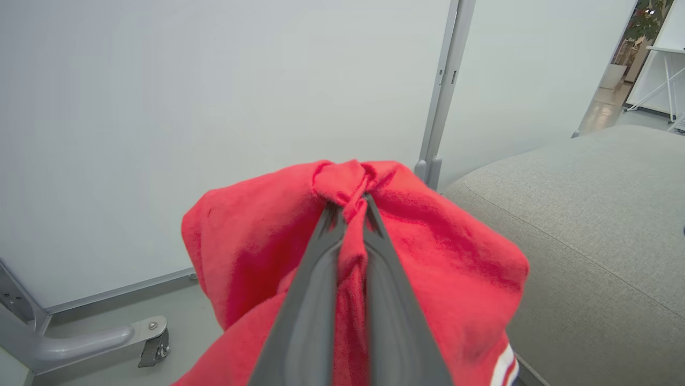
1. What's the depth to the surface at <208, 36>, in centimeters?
Around 41.3 centimeters
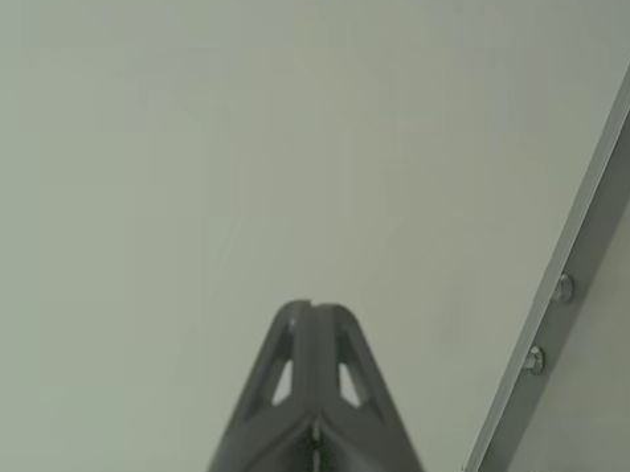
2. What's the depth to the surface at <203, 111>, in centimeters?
Around 61.7 centimeters
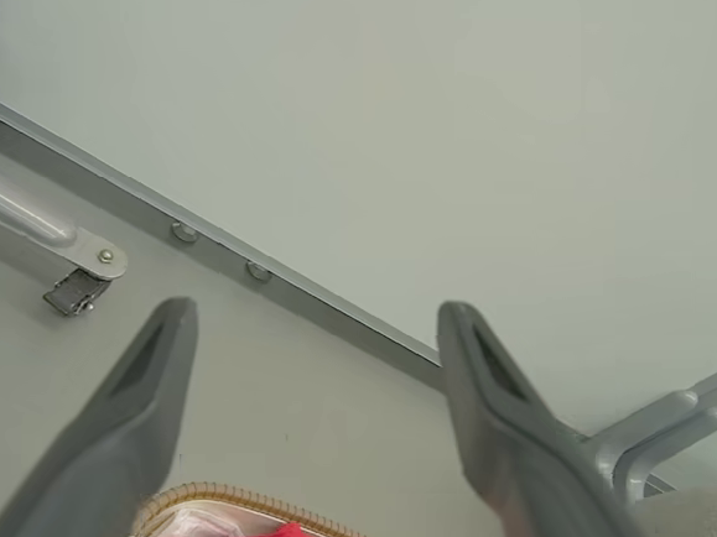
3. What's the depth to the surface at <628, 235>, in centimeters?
Around 68.2 centimeters
